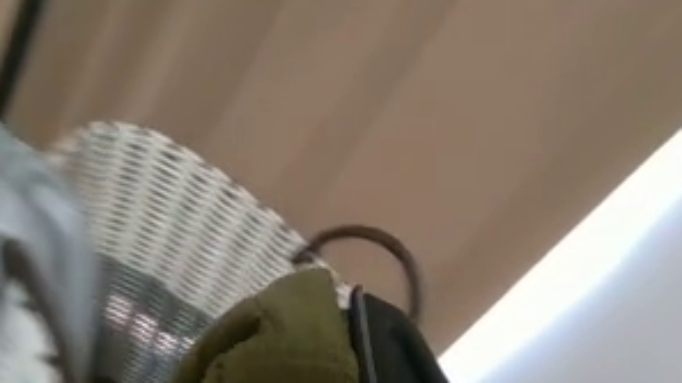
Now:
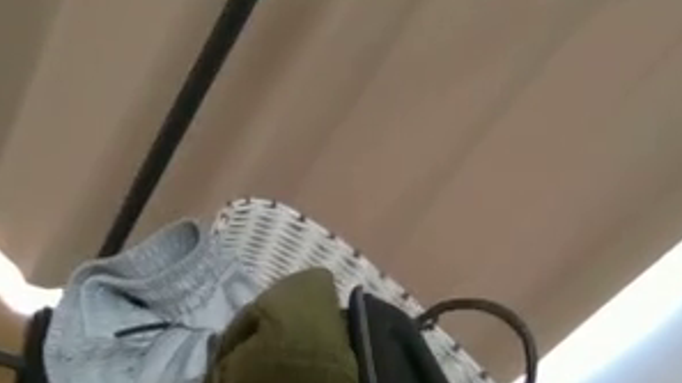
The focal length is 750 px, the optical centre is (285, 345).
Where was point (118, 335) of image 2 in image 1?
out of view
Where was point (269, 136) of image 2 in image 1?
[172, 78]
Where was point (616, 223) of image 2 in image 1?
[552, 177]
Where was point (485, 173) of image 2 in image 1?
[408, 120]
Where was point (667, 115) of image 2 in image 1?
[599, 57]
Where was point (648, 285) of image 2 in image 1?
[585, 242]
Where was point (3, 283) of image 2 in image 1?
out of view
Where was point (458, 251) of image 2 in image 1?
[385, 208]
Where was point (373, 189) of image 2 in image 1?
[288, 138]
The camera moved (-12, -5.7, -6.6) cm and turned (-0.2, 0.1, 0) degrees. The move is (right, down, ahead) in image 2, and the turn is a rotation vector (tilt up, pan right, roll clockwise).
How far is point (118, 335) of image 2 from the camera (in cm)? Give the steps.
Match in image 1: out of view, so can't triangulate
Depth by eye ≈ 51.5 cm
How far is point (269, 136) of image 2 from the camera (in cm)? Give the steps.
Match in image 1: (172, 78)
Lens distortion: small
Corrected for the turn = (172, 78) rotated by (0.2, -0.1, 0) degrees = (171, 75)
Disparity in x = 171 - 269 = -98 px
Pixels from centre = 171 - 285 = -114 px
Depth = (focal length * move right - pixels from centre * move ahead) / disparity = (750 * (-12) - (-114) * (-6.6)) / (-98) = (-9000 - 752.4) / (-98) = -9752.4 / (-98) = 99.5 cm
